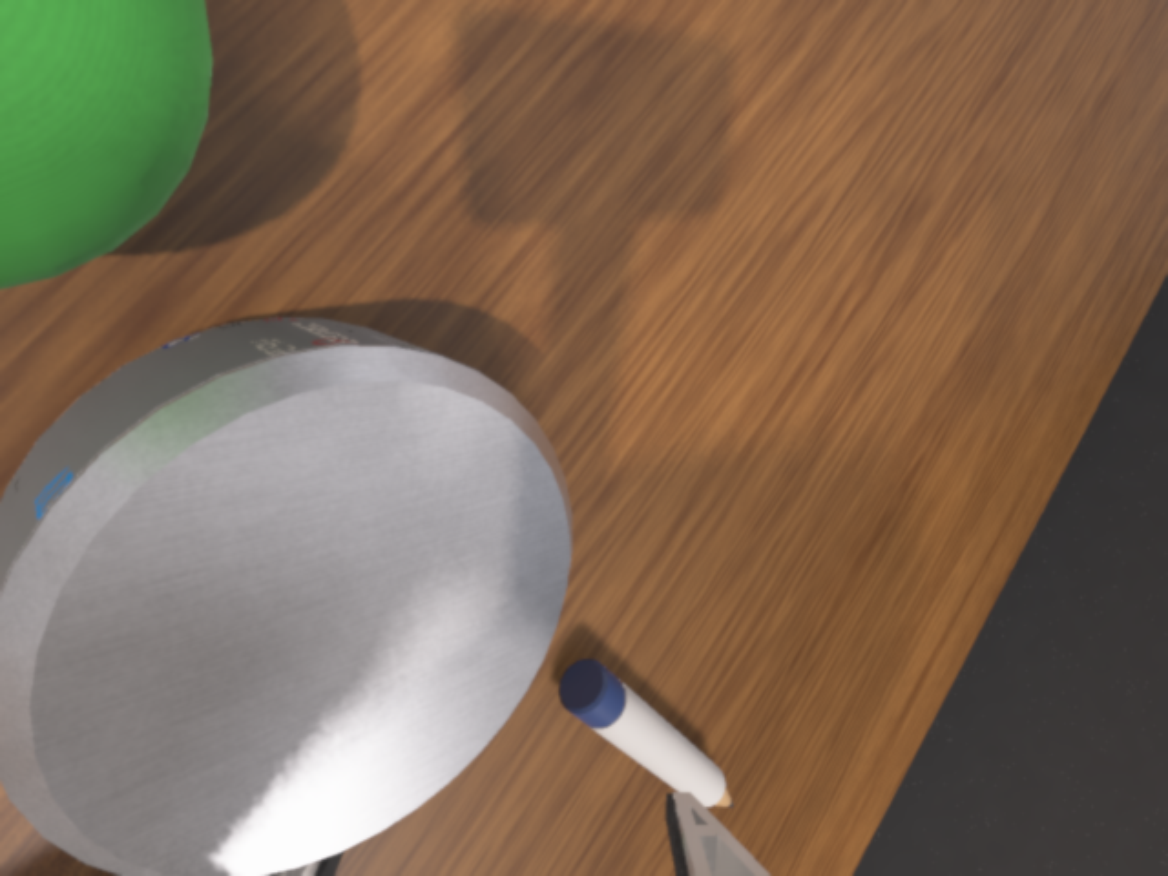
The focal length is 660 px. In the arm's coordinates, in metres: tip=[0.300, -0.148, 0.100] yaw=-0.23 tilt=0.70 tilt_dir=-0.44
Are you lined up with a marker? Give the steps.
Marker: at (639, 730)
Spot straight below the gripper: (427, 703)
Gap right in the image: about 0.057 m
Gap up in the image: about -0.032 m
Image right, in the arm's axes = (cos(yaw), sin(yaw)) = (cos(-0.23), sin(-0.23)) = (0.974, -0.228)
Image up, in the arm's axes = (-sin(yaw), cos(yaw)) = (0.228, 0.974)
Move = gap right * image right + gap up * image up = 0.057 * (0.974, -0.228) + (-0.032) * (0.228, 0.974) = (0.048, -0.044) m
New position = tip + move = (0.300, -0.148) + (0.048, -0.044) = (0.348, -0.192) m
Length of the move = sqrt(0.048^2 + (-0.044)^2) = 0.065 m
Lined up (within 0.02 m)? 0.065 >= 0.02, so no
